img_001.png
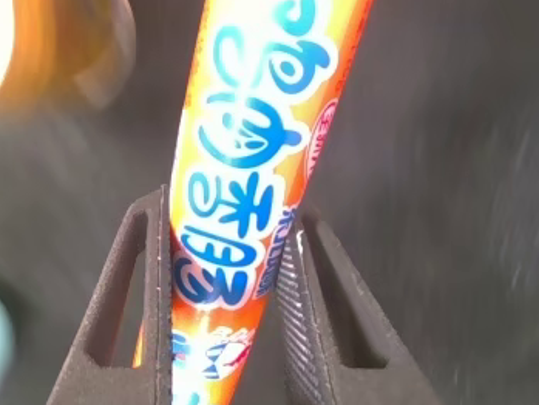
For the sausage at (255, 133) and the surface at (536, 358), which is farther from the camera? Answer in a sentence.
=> The surface at (536, 358) sits farther back.
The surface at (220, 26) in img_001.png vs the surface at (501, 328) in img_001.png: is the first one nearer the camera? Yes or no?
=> Yes
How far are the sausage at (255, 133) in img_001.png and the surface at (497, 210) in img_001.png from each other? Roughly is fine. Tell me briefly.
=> About 14 cm apart.
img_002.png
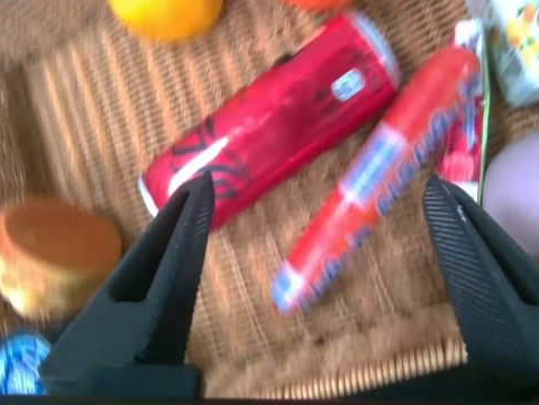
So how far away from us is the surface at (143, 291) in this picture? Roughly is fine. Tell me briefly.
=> Estimated at 9 cm.
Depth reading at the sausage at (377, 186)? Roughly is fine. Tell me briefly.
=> About 18 cm from the camera.
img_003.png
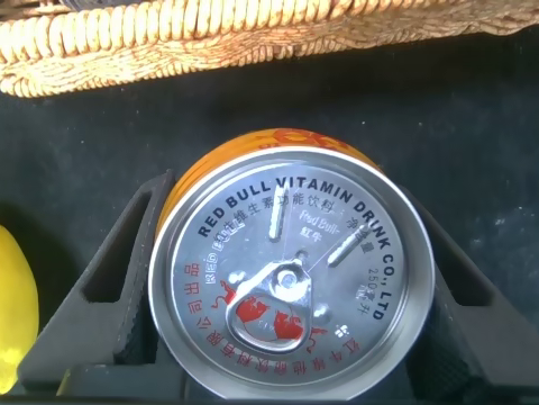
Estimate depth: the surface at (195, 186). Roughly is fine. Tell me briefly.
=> Around 8 cm.
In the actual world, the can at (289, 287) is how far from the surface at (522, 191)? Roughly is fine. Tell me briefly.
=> Around 13 cm, point to point.
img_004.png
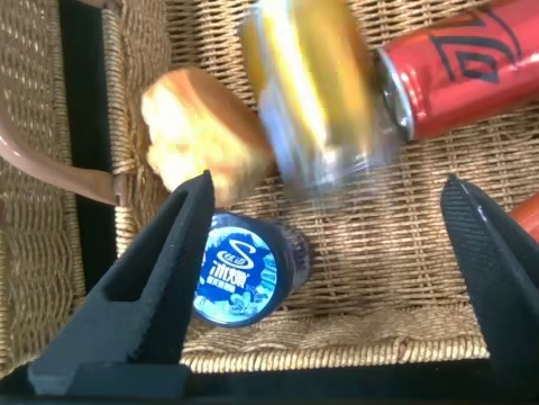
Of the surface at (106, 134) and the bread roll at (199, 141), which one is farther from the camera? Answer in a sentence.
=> The surface at (106, 134) is more distant.
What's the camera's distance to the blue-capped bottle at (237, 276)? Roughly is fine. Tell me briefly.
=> Around 16 cm.
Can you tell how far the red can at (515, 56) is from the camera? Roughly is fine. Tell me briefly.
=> Depth: 16 cm.
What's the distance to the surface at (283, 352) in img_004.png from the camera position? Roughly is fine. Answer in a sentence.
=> Its depth is about 17 cm.
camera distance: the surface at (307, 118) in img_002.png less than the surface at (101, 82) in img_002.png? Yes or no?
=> Yes
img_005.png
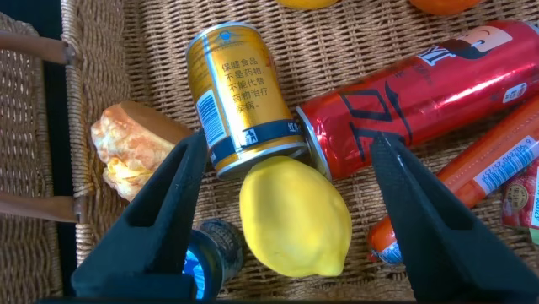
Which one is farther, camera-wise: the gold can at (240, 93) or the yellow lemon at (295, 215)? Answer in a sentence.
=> That's the gold can.
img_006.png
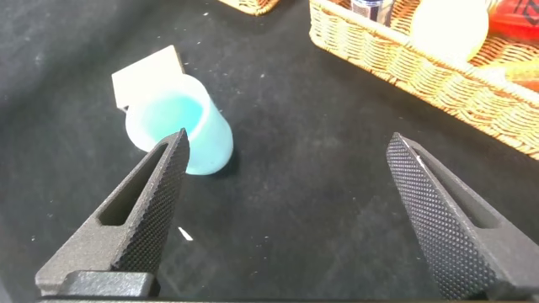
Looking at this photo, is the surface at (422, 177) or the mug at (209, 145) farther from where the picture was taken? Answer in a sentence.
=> That would be the mug at (209, 145).
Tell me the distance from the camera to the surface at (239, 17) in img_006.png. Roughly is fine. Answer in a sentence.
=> Its depth is about 39 cm.
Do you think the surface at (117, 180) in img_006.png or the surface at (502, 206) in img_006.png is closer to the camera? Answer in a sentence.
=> The surface at (502, 206) in img_006.png is nearer.
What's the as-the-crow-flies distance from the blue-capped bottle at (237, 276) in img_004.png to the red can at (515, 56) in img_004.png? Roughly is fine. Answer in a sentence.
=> My estimate is 17 cm.
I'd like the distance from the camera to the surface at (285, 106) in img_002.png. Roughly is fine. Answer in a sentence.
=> It's roughly 19 cm from the lens.
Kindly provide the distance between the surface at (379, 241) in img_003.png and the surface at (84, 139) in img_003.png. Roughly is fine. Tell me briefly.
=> roughly 12 cm
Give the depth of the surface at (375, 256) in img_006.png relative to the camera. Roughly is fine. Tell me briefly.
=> Roughly 25 cm.
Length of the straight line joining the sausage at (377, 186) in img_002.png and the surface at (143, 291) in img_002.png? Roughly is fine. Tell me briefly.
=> Approximately 13 cm.
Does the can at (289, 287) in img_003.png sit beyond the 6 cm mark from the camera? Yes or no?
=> Yes
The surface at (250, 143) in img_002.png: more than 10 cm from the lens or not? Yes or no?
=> Yes
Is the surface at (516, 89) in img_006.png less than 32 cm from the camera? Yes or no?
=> Yes
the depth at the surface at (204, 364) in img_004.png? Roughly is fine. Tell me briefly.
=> 18 cm or so.
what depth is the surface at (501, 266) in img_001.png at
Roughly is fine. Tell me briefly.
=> Approximately 21 cm.
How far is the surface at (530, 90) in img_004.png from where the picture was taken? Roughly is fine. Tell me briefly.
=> Somewhere near 17 cm.
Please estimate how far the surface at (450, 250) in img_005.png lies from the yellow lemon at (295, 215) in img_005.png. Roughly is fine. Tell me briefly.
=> Roughly 8 cm.
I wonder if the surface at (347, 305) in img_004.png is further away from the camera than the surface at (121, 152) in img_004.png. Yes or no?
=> Yes
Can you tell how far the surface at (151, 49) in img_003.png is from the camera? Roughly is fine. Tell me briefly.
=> Looks like 11 cm.
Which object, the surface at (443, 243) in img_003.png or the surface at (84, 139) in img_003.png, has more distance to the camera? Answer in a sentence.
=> The surface at (84, 139) in img_003.png is deeper.
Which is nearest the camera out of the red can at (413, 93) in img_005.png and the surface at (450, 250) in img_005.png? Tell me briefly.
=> The surface at (450, 250) in img_005.png, it seems.
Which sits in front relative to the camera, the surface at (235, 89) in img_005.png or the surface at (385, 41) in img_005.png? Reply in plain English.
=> The surface at (235, 89) in img_005.png, by the look of it.
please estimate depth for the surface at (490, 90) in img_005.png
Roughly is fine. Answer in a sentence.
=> The depth is 17 cm.
